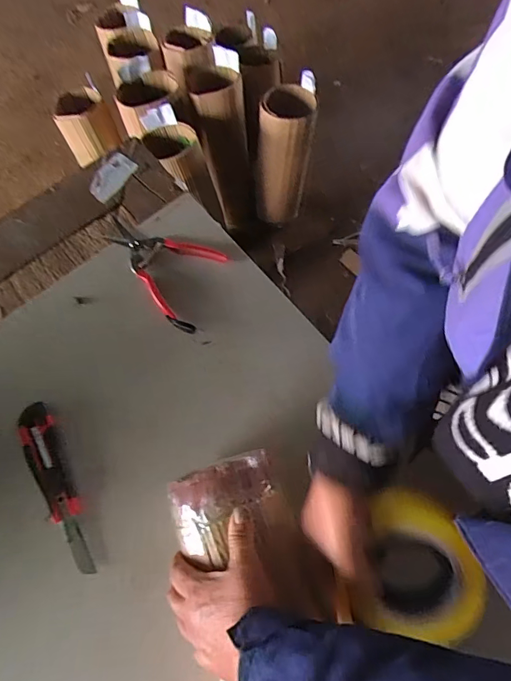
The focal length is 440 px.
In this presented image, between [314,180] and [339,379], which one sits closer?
[339,379]

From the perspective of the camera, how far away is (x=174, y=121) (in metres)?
0.995

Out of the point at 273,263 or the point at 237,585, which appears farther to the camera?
the point at 273,263

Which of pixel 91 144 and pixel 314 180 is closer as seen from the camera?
pixel 91 144

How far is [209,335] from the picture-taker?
584mm

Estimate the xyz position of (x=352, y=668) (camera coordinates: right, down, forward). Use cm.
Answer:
(5.9, 19.8, 26.4)

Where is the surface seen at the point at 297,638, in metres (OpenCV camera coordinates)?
(0.029, 0.206, 0.302)

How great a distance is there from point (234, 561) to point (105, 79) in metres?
1.723

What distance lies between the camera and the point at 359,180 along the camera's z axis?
1492 millimetres

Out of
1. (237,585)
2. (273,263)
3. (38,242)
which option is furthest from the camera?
(273,263)

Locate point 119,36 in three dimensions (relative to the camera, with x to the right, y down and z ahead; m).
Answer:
(-0.346, -0.769, 1.107)

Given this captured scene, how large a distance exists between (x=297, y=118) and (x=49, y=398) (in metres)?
0.838

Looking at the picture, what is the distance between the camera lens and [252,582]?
364 mm

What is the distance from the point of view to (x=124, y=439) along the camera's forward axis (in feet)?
1.787

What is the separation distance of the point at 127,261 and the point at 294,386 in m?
0.284

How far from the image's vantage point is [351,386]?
362 mm

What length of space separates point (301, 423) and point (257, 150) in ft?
3.027

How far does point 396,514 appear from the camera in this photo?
1.298ft

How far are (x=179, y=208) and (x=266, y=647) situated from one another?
54.0 cm

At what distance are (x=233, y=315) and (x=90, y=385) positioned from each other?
0.673 ft

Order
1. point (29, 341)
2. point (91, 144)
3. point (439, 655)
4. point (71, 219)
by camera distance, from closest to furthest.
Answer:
point (439, 655) → point (29, 341) → point (71, 219) → point (91, 144)

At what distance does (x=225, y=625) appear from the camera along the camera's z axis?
34.8 cm

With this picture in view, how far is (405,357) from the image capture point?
33.6 cm
